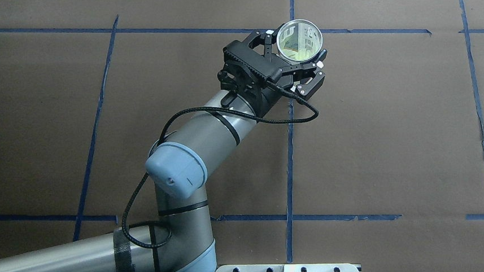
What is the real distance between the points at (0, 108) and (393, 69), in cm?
83.5
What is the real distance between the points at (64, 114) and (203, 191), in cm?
41.1
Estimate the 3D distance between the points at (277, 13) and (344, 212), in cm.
45.4
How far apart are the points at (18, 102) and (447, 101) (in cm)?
90.5
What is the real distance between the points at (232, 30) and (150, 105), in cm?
24.1
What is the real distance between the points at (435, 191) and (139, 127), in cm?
61.2
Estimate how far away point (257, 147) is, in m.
0.804
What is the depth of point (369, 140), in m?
0.811
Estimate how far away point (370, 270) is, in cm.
72.2
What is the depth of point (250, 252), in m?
0.734
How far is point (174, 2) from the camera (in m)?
0.924
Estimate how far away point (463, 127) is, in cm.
82.2
